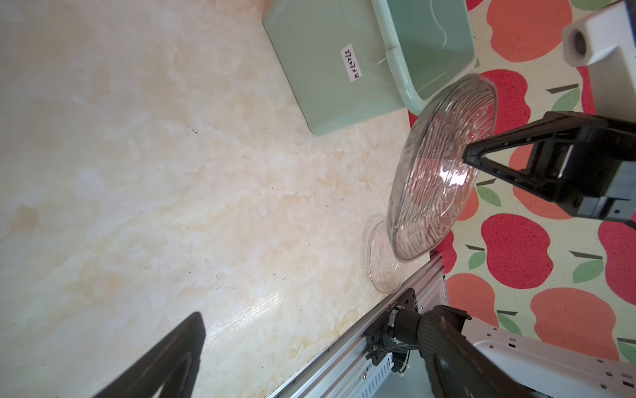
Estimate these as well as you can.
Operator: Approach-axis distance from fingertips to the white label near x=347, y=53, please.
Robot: Approx. 26.4 cm.
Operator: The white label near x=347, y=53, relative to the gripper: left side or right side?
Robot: Right.
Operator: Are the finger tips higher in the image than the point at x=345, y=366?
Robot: Yes.
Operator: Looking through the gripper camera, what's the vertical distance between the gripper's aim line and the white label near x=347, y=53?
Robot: 11.1 cm up.
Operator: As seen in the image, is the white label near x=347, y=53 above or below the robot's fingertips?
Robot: Above.
